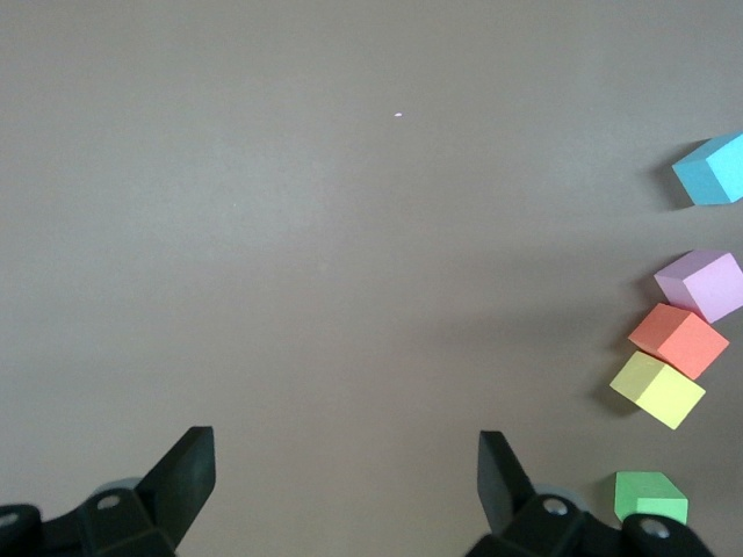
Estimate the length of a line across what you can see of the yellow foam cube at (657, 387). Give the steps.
Actual size ≈ 5.9 cm
Edge pixels: (643, 409), (671, 368)
Size in pixels = √((671 − 643)² + (409 − 368)²) = 50 px
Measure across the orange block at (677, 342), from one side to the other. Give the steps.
Actual size ≈ 6.5 cm
Edge pixels: (662, 360), (698, 317)
Size in pixels = √((698 − 662)² + (360 − 317)²) = 56 px
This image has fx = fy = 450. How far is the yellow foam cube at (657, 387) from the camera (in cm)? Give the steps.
Depth = focal length × actual size / size in pixels = 450 × 5.9 / 50 = 53.1 cm
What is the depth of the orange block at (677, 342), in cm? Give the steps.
Depth = focal length × actual size / size in pixels = 450 × 6.5 / 56 = 52.2 cm
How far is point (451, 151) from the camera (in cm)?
55.9
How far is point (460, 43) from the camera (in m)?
0.54
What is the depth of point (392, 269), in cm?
58.1
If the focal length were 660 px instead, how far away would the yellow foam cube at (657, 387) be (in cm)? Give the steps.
Depth = focal length × actual size / size in pixels = 660 × 5.9 / 50 = 77.9 cm
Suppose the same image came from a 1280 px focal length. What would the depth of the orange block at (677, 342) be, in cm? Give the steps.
Depth = focal length × actual size / size in pixels = 1280 × 6.5 / 56 = 148.6 cm
